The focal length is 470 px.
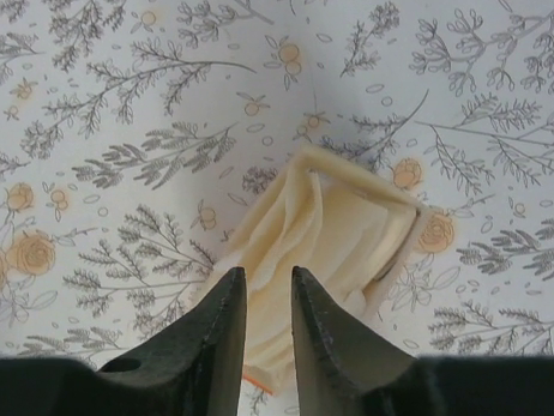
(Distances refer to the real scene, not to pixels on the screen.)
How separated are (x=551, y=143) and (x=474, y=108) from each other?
52mm

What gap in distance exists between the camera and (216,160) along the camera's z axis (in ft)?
0.993

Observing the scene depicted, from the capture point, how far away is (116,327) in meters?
0.305

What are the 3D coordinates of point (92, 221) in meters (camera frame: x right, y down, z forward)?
(-0.121, 0.009, 0.306)

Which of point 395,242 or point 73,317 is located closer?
point 395,242

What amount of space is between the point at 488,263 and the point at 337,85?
0.147 metres

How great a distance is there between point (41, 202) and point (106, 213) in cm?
4.5

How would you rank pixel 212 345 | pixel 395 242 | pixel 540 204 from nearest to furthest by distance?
pixel 212 345
pixel 395 242
pixel 540 204

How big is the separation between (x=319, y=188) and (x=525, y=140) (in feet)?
0.564

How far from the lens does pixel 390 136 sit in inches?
11.74

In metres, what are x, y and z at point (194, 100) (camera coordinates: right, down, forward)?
(-0.053, -0.069, 0.303)

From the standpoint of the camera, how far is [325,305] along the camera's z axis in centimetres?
10.8

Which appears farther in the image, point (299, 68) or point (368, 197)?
point (299, 68)

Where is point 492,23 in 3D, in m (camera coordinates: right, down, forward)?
(0.134, -0.115, 0.296)

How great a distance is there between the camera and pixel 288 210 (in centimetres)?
19.7

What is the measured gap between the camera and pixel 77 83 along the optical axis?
1.006ft

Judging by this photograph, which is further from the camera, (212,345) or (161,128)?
(161,128)

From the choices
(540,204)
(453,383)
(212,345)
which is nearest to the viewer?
(453,383)

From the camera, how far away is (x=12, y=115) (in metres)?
0.308

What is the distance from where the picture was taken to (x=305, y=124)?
0.300 meters

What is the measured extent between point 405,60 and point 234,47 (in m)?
0.109

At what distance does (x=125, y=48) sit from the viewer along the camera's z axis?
30.5 centimetres

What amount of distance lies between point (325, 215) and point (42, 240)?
0.675 feet
